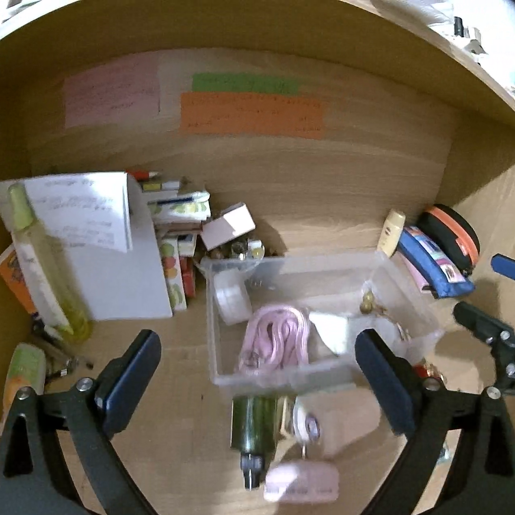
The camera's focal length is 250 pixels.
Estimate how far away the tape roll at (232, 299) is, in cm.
28.7
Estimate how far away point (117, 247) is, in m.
0.19
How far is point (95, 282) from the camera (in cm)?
26.4
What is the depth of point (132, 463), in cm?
16.2
